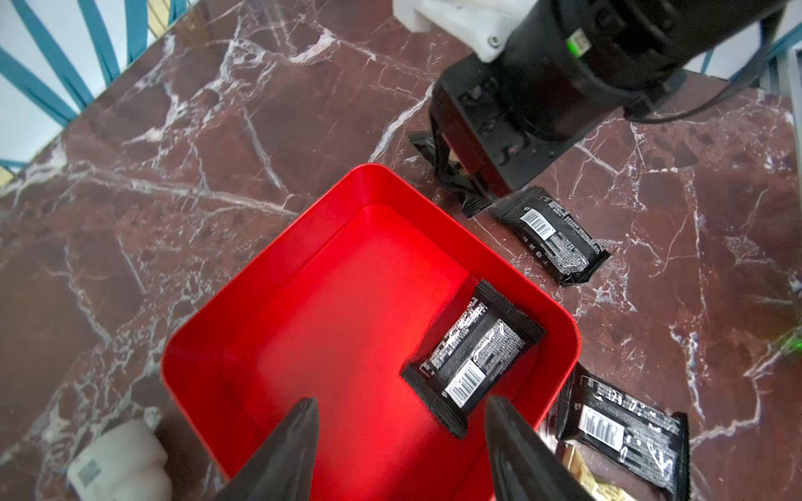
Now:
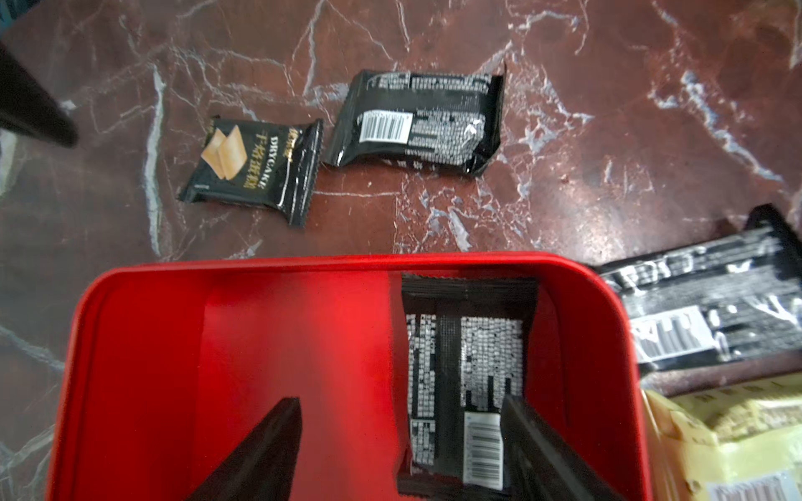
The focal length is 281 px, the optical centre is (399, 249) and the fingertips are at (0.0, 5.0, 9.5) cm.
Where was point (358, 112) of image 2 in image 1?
[528, 205]
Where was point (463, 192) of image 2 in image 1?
[549, 286]
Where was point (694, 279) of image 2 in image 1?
[630, 415]
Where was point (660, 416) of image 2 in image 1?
[575, 462]
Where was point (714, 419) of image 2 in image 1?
[600, 482]
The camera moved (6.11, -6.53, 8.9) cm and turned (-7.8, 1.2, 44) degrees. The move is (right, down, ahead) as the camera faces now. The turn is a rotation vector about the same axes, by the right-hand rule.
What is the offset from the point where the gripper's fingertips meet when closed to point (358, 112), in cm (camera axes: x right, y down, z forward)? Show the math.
Match in image 1: (528, 205)
Lens distortion: small
Corrected for the turn = (528, 205) rotated by (7.8, -1.2, -44) degrees = (444, 89)
Shift in x = 444 - 358 = 86 px
Pixels from centre = 444 - 399 = 45 px
Depth = (focal length · move right - pixels from centre · move ahead) / shift = (281 · 6.11 - 45 · 8.9) / 86 = (1716.91 - 400.5) / 86 = 1316.41 / 86 = 15.3 cm
Right of the camera ≈ -2.3 cm
Down from the camera ≈ -7.0 cm
From the fingertips = (right, down, depth) - fingertips = (-2.3, -7.0, 15.3) - (0.0, 5.0, 9.5) = (-2.3, -12.0, 5.8) cm
Would closing now pinch that exact spot? no
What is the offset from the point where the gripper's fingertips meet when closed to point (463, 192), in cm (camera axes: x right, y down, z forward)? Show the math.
Match in image 1: (549, 286)
Lens distortion: small, but non-square pixels can throw off triangulation
Depth by eye ≈ 14.4 cm
Right of the camera ≈ 3.2 cm
Down from the camera ≈ -2.7 cm
From the fingertips = (right, down, depth) - fingertips = (3.2, -2.7, 14.4) - (0.0, 5.0, 9.5) = (3.2, -7.7, 4.9) cm
Would closing now pinch that exact spot? no
